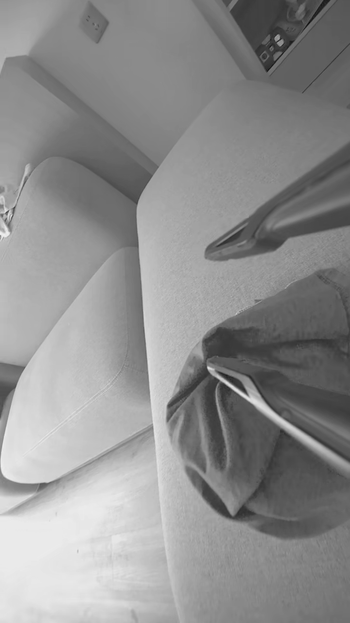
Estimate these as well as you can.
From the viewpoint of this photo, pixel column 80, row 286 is 1024 millimetres away.
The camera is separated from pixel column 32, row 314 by 1104 millimetres.
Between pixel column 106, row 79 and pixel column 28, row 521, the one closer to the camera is pixel column 106, row 79.
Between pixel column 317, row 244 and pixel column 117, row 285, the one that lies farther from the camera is pixel column 117, row 285.
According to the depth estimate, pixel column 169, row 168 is 657 millimetres from the camera.
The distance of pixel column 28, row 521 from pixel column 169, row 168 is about 2155 millimetres.
